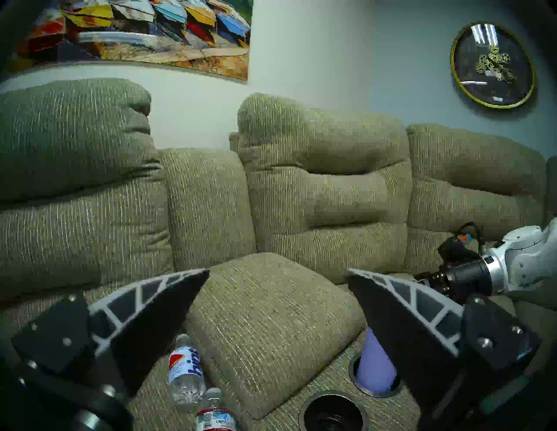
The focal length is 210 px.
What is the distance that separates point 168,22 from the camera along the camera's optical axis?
2.160ft

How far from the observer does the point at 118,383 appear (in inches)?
1.98

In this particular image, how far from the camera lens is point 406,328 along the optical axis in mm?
68

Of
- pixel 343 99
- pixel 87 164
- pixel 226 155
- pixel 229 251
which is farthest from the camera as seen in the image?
pixel 343 99

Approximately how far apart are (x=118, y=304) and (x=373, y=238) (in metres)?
0.844

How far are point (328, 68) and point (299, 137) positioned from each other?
2.877 ft

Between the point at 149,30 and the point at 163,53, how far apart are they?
0.105m

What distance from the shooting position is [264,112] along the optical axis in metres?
0.663

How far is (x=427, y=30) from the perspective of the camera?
3.539 feet

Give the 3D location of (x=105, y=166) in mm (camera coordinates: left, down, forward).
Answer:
(348, -98, 385)

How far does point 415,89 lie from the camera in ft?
4.137

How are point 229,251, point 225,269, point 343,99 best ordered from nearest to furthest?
point 225,269 → point 229,251 → point 343,99

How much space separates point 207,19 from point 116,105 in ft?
2.242

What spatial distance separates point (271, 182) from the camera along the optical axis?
0.693m

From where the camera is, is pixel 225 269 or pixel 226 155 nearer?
pixel 225 269

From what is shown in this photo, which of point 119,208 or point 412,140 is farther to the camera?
point 412,140

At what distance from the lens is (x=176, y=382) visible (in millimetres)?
323

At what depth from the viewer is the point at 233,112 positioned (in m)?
0.948

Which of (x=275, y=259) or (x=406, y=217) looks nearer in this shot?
(x=275, y=259)

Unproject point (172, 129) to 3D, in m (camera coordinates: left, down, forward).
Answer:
(0.417, -0.342, 0.807)

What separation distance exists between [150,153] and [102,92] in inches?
6.69

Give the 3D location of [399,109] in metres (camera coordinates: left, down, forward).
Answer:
(-0.864, -0.738, 1.373)

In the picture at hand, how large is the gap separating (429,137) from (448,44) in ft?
2.948
